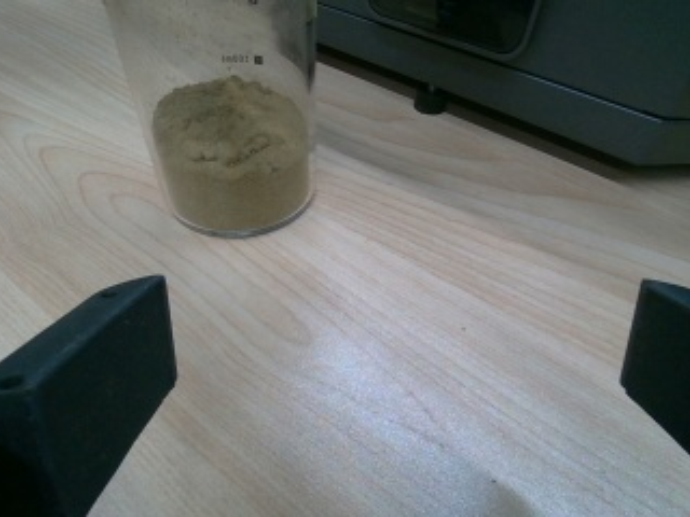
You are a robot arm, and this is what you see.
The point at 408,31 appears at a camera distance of 18 cm.
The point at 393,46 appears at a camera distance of 19 cm.
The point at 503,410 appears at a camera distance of 10 cm.
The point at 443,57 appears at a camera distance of 18 cm.
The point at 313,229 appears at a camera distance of 14 cm.
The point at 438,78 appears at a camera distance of 19 cm.
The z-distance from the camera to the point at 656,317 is 7 cm.
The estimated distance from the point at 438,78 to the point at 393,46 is 2 cm.
